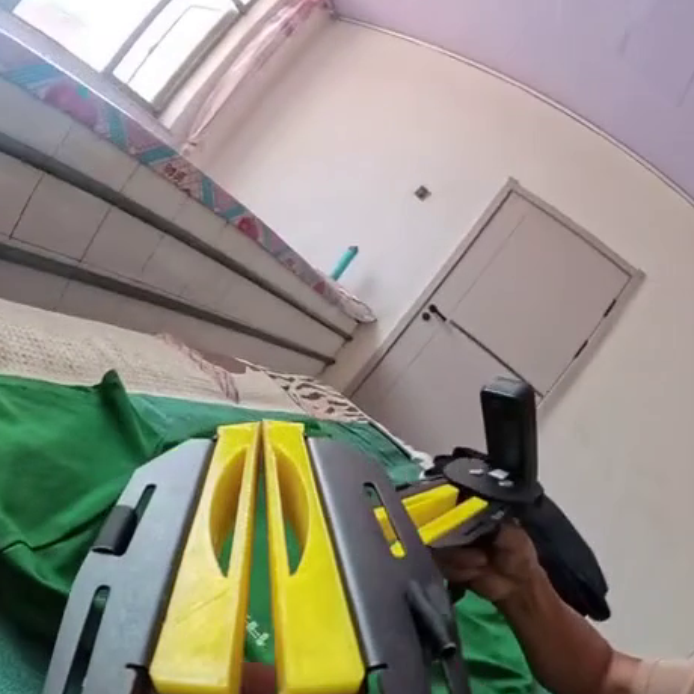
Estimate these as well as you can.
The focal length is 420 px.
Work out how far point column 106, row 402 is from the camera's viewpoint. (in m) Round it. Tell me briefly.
Around 0.6 meters.
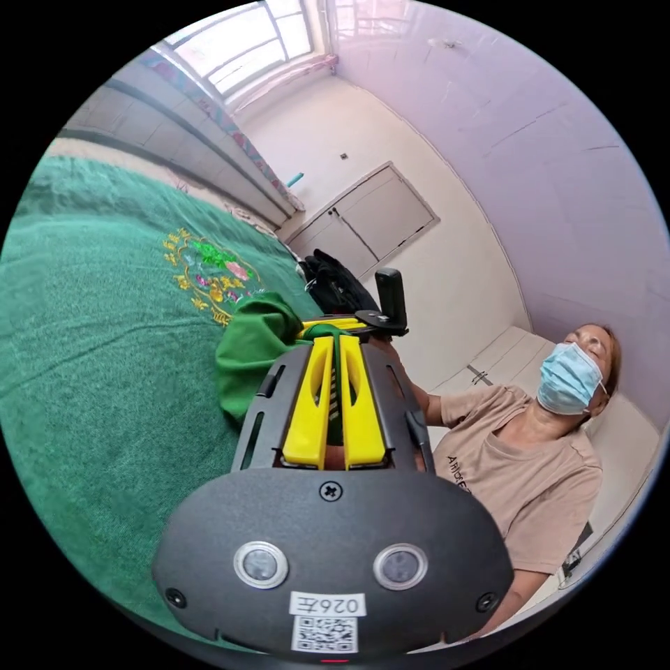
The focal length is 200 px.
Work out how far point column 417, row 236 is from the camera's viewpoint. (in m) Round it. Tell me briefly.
Around 3.6 meters.
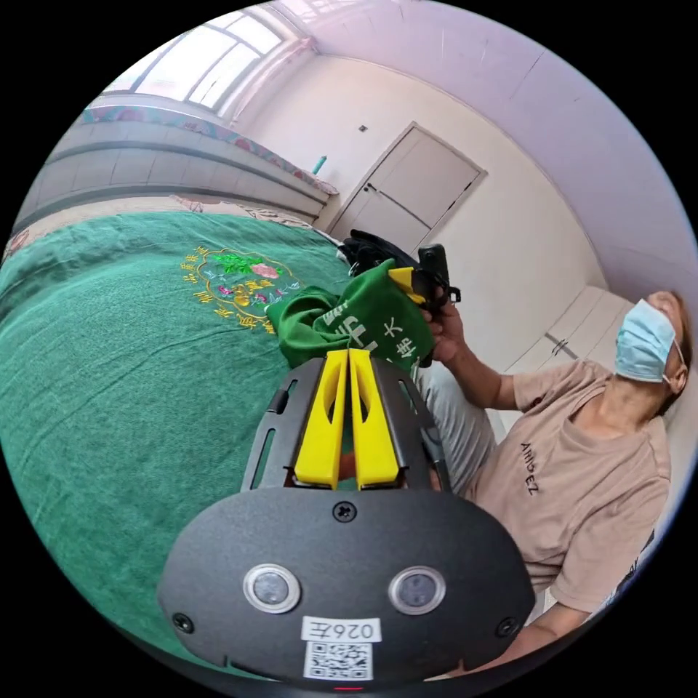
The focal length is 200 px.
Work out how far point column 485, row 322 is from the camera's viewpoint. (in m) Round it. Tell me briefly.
Around 3.6 meters.
